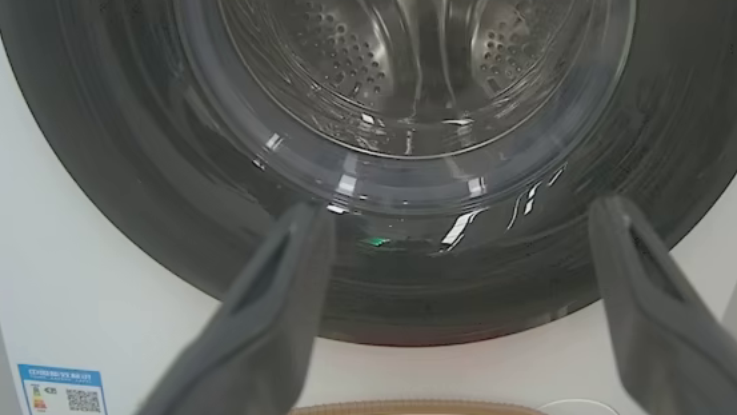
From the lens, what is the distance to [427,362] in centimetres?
58.1

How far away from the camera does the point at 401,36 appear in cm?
48.2

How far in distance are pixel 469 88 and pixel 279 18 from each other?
0.492 ft

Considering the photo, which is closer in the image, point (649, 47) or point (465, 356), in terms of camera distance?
point (649, 47)

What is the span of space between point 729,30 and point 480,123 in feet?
0.640

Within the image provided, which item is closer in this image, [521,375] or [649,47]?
[649,47]

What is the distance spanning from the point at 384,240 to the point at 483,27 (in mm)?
175

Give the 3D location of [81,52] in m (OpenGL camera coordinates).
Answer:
(-0.177, 0.098, -0.436)

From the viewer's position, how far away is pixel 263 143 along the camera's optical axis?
0.513 metres

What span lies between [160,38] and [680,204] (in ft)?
1.222

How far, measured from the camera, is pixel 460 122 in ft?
1.653

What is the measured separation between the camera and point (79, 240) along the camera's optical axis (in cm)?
54.3

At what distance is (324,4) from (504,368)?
0.345m

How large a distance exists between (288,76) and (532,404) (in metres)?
0.365

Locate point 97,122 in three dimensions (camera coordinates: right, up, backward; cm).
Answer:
(-17.4, 5.7, -45.7)

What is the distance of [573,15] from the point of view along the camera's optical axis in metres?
0.432

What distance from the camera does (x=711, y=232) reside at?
1.620 feet

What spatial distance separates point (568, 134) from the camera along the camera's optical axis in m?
0.470

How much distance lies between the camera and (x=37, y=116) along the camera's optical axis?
0.460m

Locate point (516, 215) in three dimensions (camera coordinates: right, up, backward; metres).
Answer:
(0.112, -0.007, -0.485)
